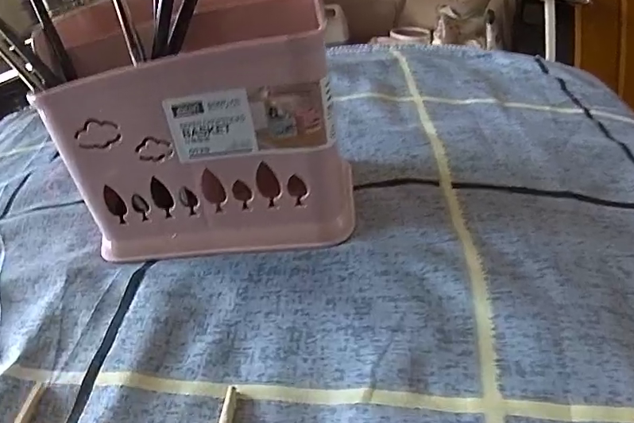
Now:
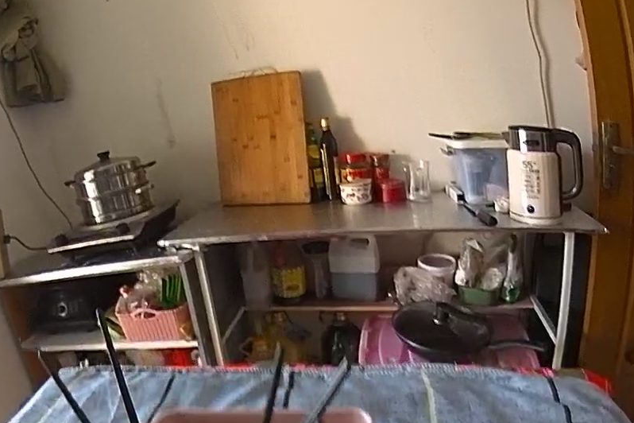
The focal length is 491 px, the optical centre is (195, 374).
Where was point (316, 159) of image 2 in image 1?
out of view
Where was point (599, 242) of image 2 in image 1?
[582, 15]
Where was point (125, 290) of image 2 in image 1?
hidden
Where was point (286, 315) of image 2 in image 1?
hidden
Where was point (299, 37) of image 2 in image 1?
out of view
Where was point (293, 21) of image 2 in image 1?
out of view
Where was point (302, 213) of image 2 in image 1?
out of view
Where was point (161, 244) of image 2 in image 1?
hidden
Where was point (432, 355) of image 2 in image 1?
hidden
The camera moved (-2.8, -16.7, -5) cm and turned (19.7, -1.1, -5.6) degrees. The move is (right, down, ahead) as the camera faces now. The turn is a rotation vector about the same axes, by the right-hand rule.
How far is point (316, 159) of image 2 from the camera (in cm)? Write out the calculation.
In image 1: out of view, so can't triangulate
Estimated depth ≈ 141.7 cm
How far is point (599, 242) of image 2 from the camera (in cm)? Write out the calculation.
In image 1: (582, 15)
Lens distortion: too large to triangulate
Estimated depth ≈ 93.9 cm
